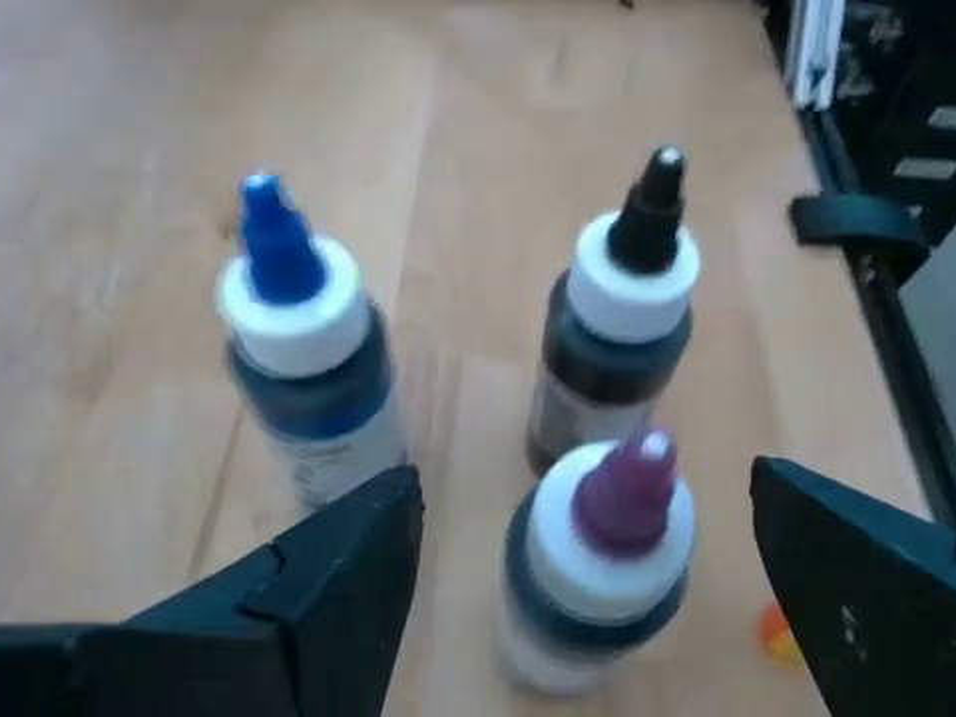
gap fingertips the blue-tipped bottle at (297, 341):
59 millimetres
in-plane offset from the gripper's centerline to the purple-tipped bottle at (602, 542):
Right by 2 millimetres and down by 3 millimetres
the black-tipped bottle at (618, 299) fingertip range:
40 millimetres
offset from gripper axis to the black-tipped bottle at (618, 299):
Right by 9 millimetres and up by 23 millimetres
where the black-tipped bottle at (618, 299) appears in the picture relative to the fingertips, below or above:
Above
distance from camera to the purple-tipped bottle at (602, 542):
98 millimetres
